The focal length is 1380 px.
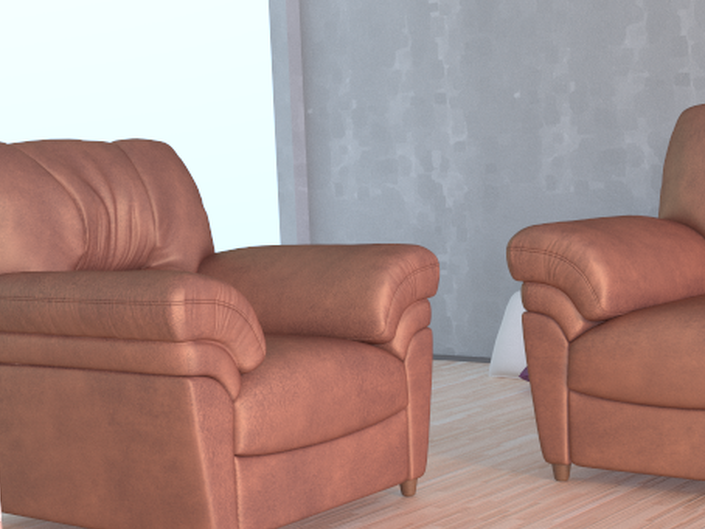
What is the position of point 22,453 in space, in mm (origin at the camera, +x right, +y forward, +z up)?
(-748, 3091, -429)

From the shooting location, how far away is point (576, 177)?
17.5ft

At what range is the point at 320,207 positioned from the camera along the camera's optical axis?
6114mm

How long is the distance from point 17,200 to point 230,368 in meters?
0.76

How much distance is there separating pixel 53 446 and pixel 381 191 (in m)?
3.08

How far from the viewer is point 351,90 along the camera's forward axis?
19.5ft

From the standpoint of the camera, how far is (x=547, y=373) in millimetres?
3457

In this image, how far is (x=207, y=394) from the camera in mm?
2761

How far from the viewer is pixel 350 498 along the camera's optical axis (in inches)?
124

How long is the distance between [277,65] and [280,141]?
329mm

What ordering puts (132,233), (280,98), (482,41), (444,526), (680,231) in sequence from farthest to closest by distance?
(280,98)
(482,41)
(680,231)
(132,233)
(444,526)

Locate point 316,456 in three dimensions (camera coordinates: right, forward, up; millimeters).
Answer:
(-81, 3047, -429)

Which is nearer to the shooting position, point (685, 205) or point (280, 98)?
point (685, 205)

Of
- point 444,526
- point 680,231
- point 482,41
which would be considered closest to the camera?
point 444,526

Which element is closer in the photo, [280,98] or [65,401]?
[65,401]

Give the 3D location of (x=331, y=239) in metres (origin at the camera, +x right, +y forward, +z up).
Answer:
(-0.09, 6.09, 0.11)

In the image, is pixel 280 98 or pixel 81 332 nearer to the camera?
pixel 81 332

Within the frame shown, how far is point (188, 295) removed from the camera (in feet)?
8.88

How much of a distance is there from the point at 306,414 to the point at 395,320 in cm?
40

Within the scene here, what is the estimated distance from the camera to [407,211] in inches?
229

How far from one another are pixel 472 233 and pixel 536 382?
2.20 metres

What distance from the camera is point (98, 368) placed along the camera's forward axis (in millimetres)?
2867

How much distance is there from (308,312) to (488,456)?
80 cm
